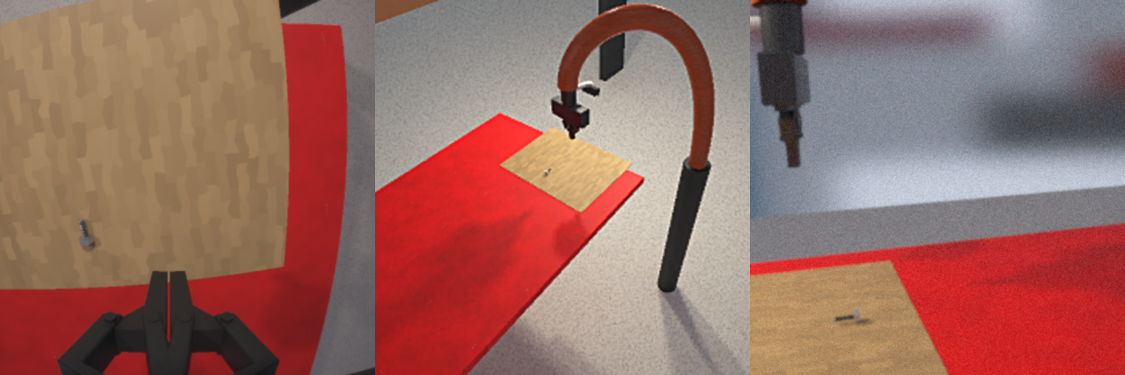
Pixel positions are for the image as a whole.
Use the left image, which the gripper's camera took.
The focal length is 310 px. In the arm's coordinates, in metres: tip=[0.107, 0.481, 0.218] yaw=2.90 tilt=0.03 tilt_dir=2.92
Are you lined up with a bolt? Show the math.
Bolt: pixel (84, 235)
Spot straight below the gripper: (164, 177)
Gap right in the picture ≈ -0.078 m
Gap up in the picture ≈ -0.055 m
Picture right, in the arm's axes = (cos(yaw), sin(yaw)) = (cos(2.90), sin(2.90)) = (-0.971, 0.239)
Picture up, in the arm's axes = (-sin(yaw), cos(yaw)) = (-0.239, -0.971)
Move = gap right * picture right + gap up * picture up = -0.078 * (-0.971, 0.239) + (-0.055) * (-0.239, -0.971) = (0.089, 0.035) m
Target = tip + move = (0.107, 0.481) + (0.089, 0.035) = (0.196, 0.516) m
Distance to move = sqrt(0.089^2 + 0.035^2) = 0.096 m
Lined up (within 0.02 m)? 0.096 >= 0.02, so no
